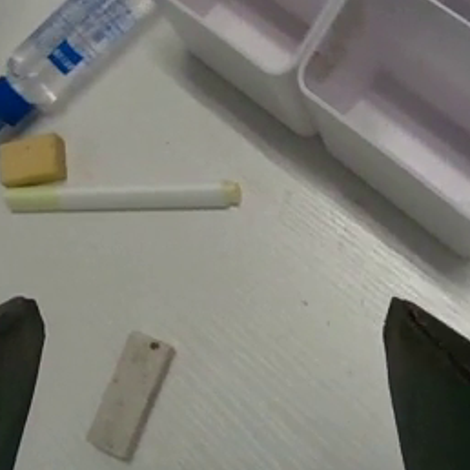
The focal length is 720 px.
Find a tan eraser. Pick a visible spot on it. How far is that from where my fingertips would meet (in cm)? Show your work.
Where the fingertips would meet: pixel (212, 316), depth ≈ 14.9 cm
Tan eraser: pixel (30, 161), depth ≈ 36.4 cm
Ahead = object depth − fingertip depth = 36.4 − 14.9 = 21.5 cm
Right of the fingertips ≈ -10.2 cm
Down from the fingertips ≈ -5.5 cm
Straight-line distance = √(ahead² + right² + down²) = √(21.5² + (-10.2)² + (-5.5)²) = 24.4 cm
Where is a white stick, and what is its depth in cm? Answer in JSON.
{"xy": [199, 197], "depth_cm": 34.4}
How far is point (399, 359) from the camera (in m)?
0.140
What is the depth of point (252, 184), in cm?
34.5
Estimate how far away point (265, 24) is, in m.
0.360
